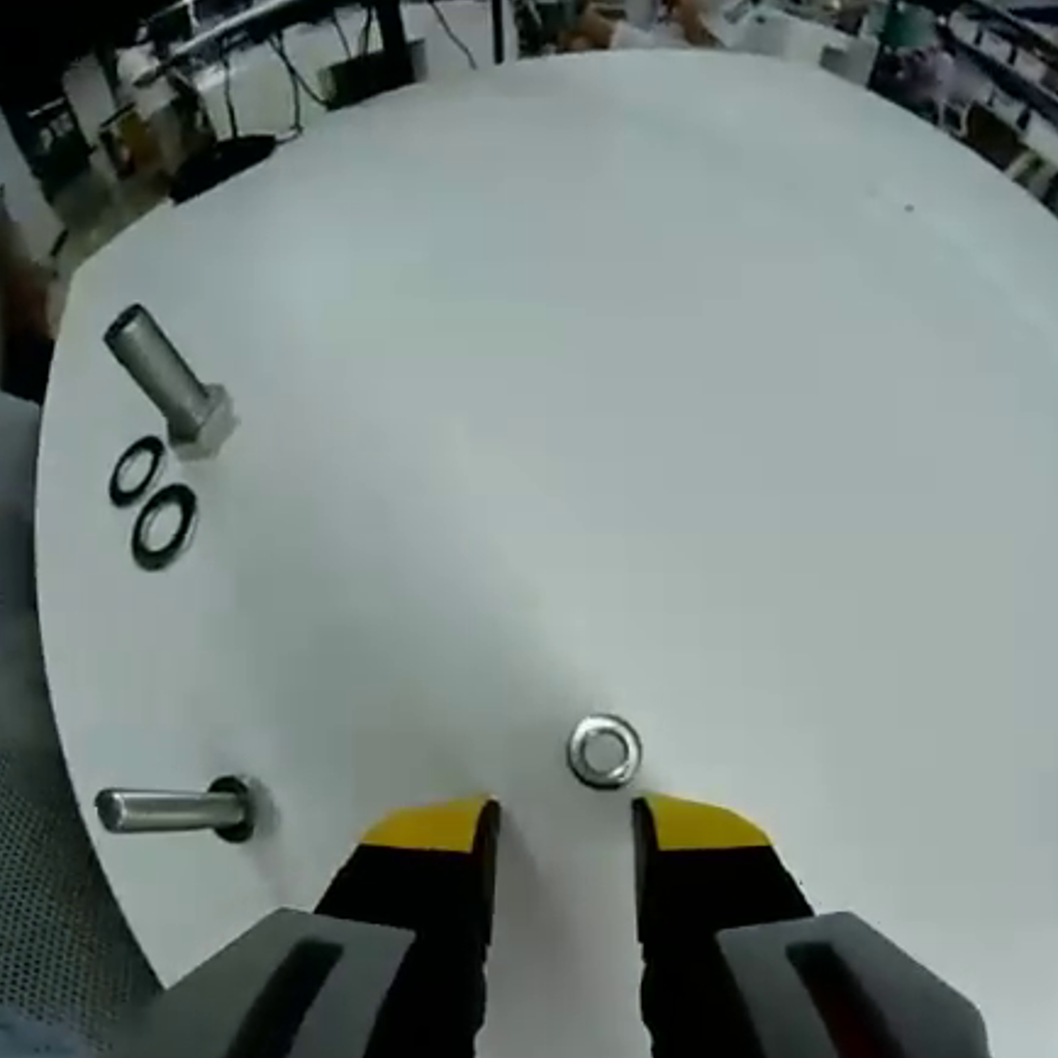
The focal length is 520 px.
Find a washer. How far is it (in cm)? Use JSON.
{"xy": [603, 752], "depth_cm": 13.1}
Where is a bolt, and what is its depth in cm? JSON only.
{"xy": [176, 810], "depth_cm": 8.9}
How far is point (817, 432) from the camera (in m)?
0.168
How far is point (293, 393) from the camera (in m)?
0.182
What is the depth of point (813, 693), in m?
0.134
